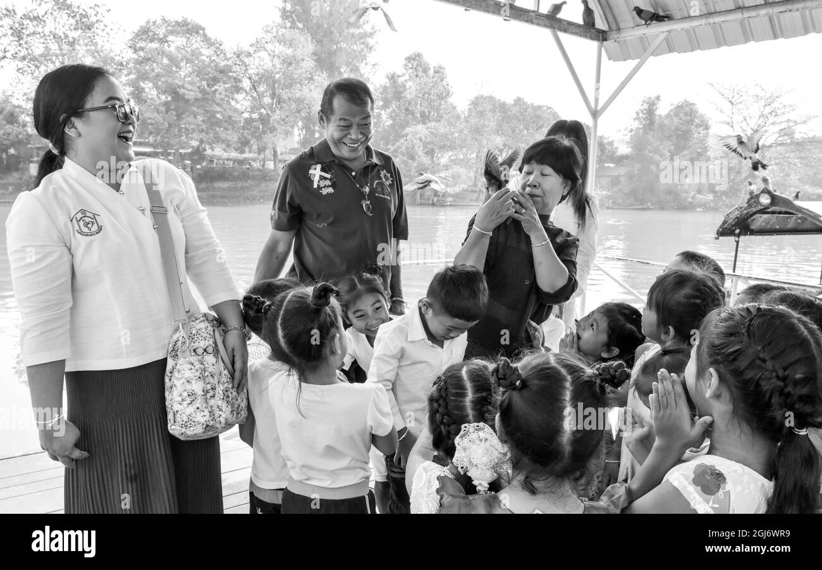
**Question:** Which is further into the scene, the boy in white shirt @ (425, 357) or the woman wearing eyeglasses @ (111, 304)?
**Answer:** the boy in white shirt

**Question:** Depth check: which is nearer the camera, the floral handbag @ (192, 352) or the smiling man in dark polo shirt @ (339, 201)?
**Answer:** the floral handbag

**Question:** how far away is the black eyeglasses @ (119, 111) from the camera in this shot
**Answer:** 5.5 feet

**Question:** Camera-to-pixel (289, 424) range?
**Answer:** 5.8 feet

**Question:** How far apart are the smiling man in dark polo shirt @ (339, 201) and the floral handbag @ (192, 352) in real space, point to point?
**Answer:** 2.8 feet

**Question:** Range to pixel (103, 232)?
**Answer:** 5.4 feet

